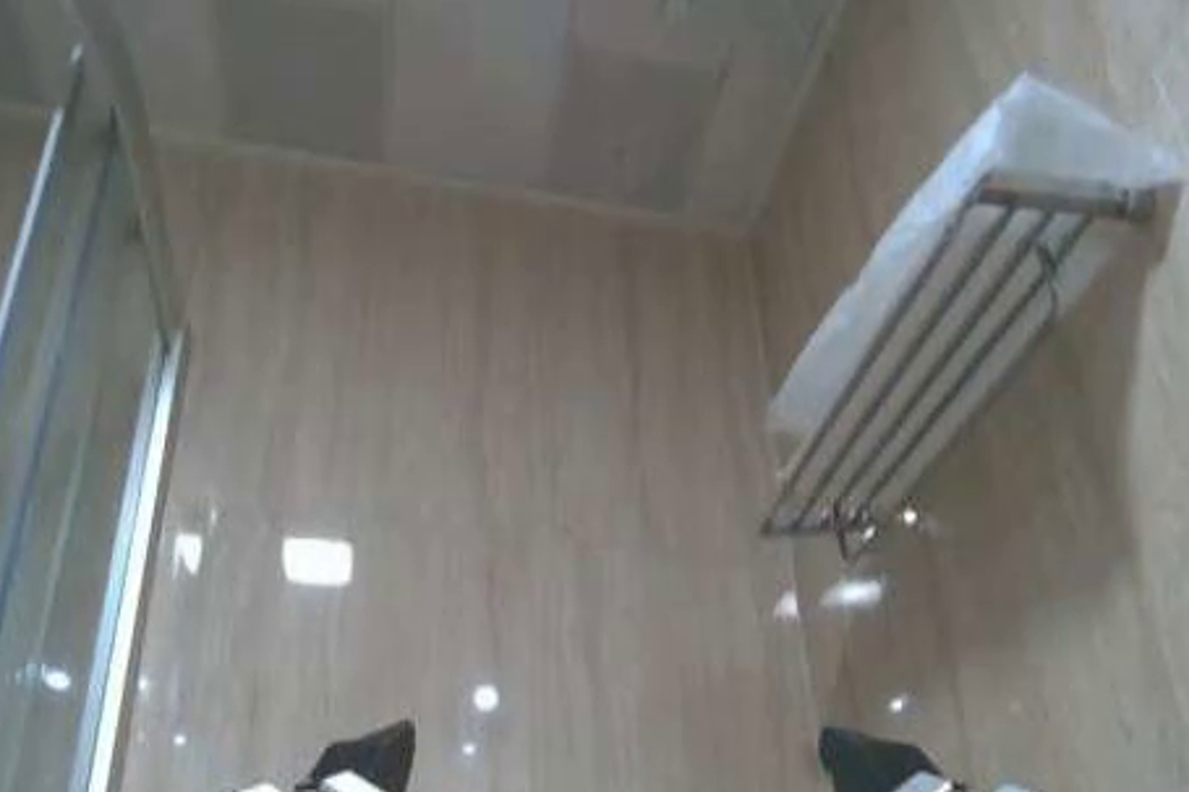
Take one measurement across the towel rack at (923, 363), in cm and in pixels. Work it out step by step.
Actual size ≈ 55.8 cm
Edge pixels: (777, 535), (1079, 181)
Apparent size = √((1079 - 777)² + (535 - 181)²) = 465 px
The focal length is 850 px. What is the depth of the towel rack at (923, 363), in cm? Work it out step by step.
Distance from the camera = focal length × actual size / apparent size = 850 × 55.8 / 465 = 102.0 cm
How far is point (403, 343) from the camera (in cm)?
152.1
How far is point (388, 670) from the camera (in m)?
1.273
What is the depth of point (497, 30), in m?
1.489
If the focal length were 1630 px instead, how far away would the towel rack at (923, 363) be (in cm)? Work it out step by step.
Distance from the camera = focal length × actual size / apparent size = 1630 × 55.8 / 465 = 195.6 cm
